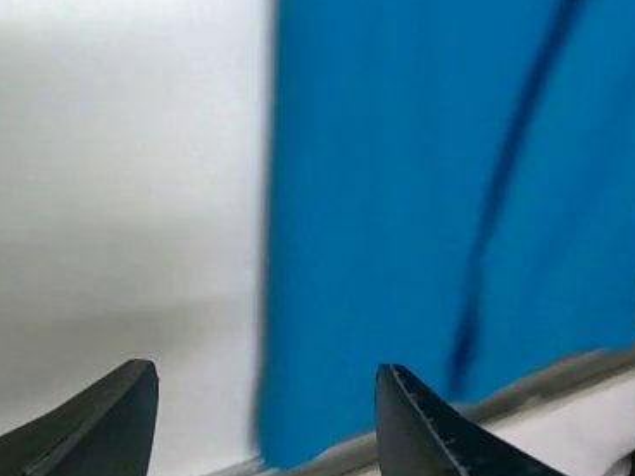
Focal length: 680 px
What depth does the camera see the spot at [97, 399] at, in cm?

Roughly 11.5 centimeters

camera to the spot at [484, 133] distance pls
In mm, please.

Roughly 241 millimeters

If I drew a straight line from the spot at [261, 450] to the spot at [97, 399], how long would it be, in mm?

Roughly 147 millimeters

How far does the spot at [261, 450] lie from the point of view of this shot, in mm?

Roughly 251 millimeters

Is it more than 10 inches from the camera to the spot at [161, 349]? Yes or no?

No

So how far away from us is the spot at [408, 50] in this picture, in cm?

Roughly 21.0 centimeters

